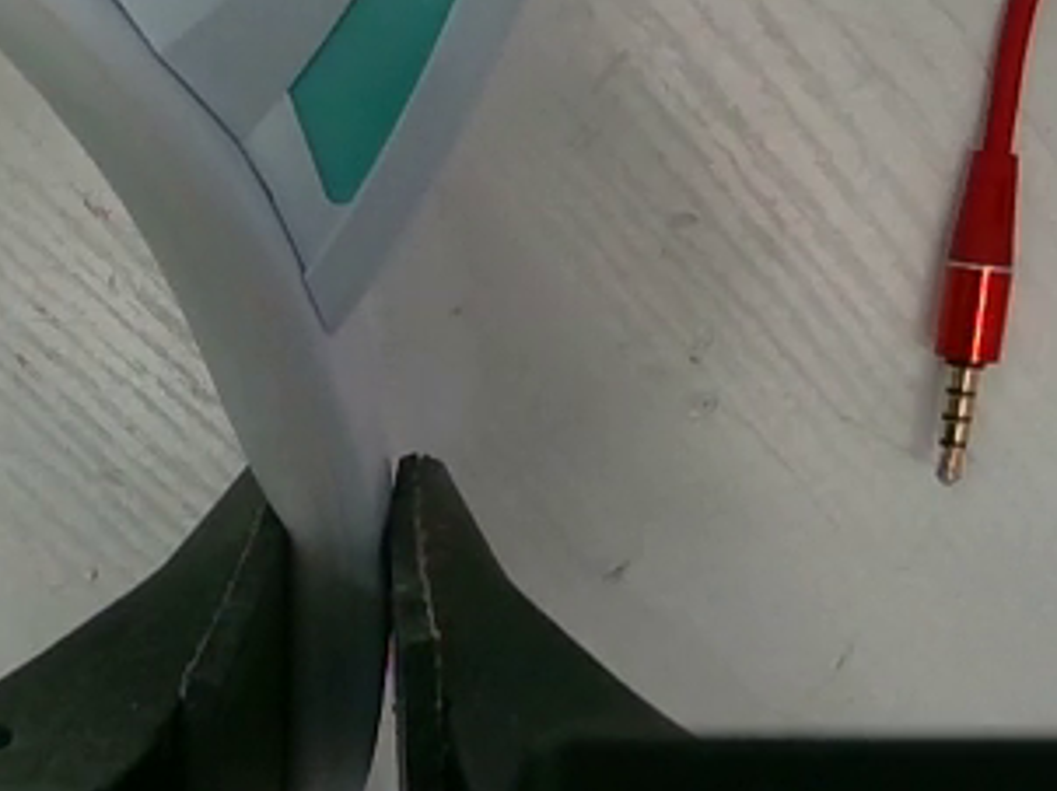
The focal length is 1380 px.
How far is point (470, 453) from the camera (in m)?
0.167
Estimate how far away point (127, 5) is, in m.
0.105
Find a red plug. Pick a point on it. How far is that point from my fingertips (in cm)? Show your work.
Where the fingertips would meet: at (348, 492), depth: about 14.9 cm
Red plug: at (978, 281), depth: about 15.3 cm
Forward = object depth - fingertip depth = 15.3 - 14.9 = 0.4 cm
Right of the fingertips: about 7.0 cm
Down from the fingertips: about -2.3 cm
Straight-line distance = sqrt(forward^2 + right^2 + down^2) = sqrt(0.4^2 + 7.0^2 + (-2.3)^2) = 7.4 cm
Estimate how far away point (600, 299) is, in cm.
16.2
